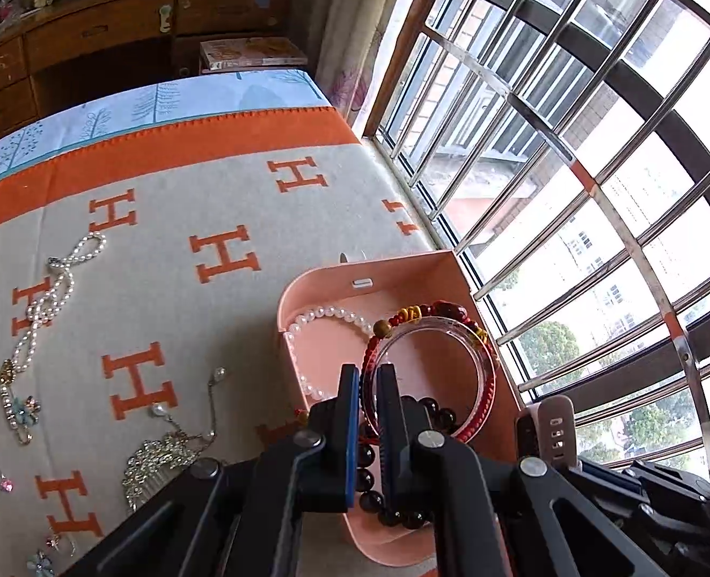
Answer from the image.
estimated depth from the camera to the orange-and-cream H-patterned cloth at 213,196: 25.5 centimeters
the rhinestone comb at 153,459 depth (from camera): 15.1 centimeters
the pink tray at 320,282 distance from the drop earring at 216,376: 8.8 centimeters
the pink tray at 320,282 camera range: 20.0 centimeters
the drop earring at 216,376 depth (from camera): 18.6 centimeters
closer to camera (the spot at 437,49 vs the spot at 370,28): the spot at 370,28
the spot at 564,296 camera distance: 50.7 centimeters
